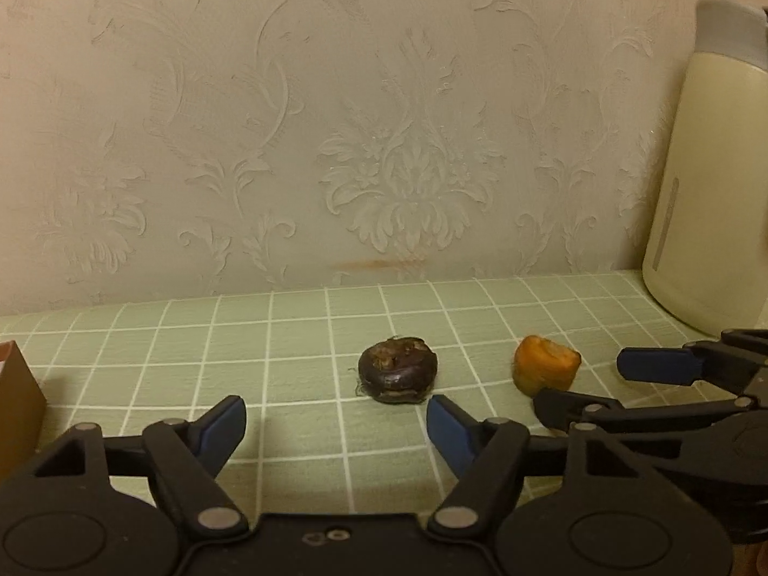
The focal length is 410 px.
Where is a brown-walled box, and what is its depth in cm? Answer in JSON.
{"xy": [6, 406], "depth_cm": 14.1}
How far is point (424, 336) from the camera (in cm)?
24.0
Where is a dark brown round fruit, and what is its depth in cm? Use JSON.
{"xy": [398, 371], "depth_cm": 19.0}
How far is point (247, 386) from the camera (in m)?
0.207
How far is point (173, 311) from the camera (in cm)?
26.7
